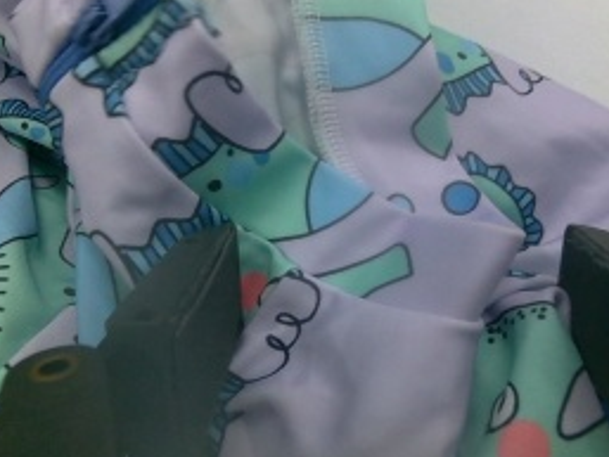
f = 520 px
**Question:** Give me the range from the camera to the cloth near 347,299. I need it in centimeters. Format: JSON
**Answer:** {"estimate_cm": 8.9}

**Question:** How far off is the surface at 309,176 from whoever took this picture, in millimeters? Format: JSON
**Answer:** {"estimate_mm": 97}

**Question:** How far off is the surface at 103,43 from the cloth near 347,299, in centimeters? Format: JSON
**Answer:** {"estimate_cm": 7.0}

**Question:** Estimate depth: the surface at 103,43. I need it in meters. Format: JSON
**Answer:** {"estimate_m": 0.106}

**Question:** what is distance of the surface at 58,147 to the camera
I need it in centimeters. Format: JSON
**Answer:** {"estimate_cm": 12.7}

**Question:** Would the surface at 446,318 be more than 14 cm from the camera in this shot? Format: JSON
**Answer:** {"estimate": false}

